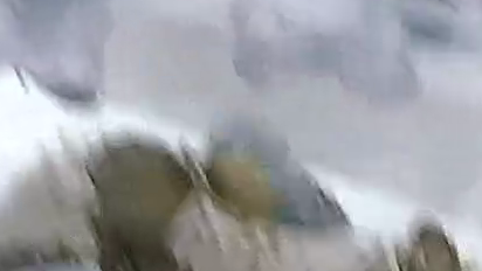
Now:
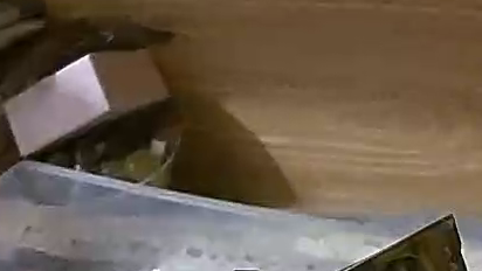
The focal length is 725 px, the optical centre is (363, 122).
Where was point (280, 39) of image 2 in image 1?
out of view
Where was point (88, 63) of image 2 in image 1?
out of view
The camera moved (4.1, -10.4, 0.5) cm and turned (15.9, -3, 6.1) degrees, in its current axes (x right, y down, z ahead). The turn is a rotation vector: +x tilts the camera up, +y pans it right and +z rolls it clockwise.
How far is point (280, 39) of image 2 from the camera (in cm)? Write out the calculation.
Same point in image 1: out of view, so can't triangulate
Estimated depth ≈ 41.3 cm
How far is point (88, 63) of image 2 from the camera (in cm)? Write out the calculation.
Same point in image 1: out of view, so can't triangulate
Estimated depth ≈ 36.9 cm
